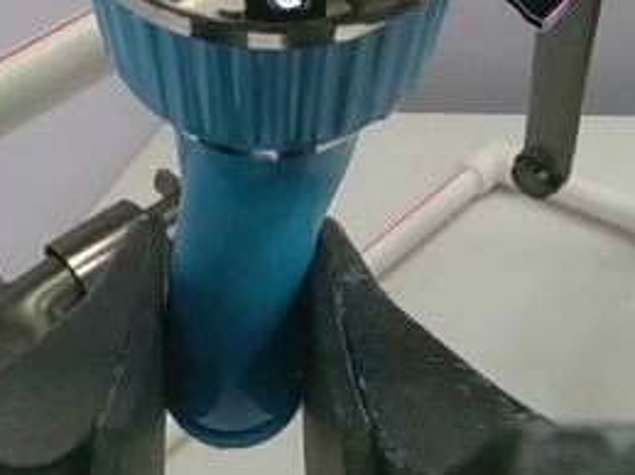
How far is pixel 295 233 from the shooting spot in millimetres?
110

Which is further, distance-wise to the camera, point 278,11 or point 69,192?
point 69,192

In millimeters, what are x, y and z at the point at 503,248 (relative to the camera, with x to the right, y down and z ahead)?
(143, 7, 760)

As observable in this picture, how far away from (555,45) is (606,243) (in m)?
0.358

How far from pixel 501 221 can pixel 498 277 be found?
0.065 m

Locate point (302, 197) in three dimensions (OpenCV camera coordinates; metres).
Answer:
(-0.002, -0.005, 0.104)

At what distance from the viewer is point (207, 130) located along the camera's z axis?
0.091 metres

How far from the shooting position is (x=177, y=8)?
7.9 cm

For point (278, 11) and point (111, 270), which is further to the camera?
point (111, 270)

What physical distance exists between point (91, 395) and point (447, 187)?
728mm

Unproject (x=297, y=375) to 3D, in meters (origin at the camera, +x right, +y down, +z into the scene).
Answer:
(-0.003, 0.018, 0.129)

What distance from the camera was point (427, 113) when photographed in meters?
0.927

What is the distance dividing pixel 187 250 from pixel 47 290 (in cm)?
13.0

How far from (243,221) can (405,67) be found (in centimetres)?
2.7

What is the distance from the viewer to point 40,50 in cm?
31.0

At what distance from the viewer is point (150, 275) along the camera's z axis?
11.9cm

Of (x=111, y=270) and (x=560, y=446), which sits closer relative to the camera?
(x=560, y=446)

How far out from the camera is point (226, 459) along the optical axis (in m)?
0.672

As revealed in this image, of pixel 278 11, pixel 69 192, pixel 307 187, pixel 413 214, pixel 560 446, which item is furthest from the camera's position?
pixel 69 192

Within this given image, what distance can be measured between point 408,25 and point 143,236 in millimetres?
63

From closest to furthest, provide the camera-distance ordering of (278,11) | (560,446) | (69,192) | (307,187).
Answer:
(560,446)
(278,11)
(307,187)
(69,192)

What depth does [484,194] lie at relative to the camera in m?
0.810

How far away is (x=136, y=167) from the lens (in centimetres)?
99.0
